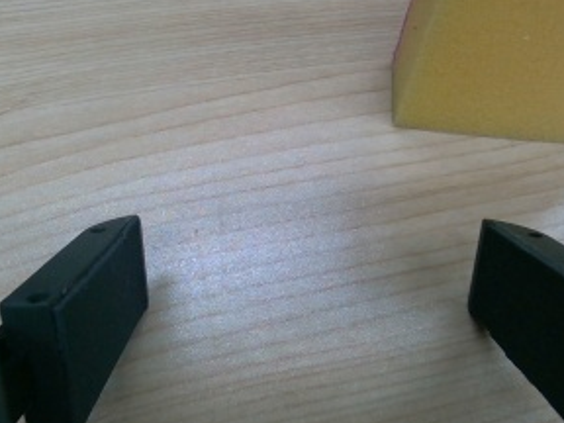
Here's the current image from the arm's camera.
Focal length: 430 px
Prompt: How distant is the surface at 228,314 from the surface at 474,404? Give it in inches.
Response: 2.3 inches.

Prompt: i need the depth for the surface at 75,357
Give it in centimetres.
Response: 6.2 centimetres.

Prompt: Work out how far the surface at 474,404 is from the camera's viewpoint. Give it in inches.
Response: 3.7 inches.

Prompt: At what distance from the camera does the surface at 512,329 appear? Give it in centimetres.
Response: 8.1 centimetres.

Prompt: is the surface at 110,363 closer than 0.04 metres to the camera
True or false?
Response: False.

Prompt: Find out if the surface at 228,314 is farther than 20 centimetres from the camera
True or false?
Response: False.

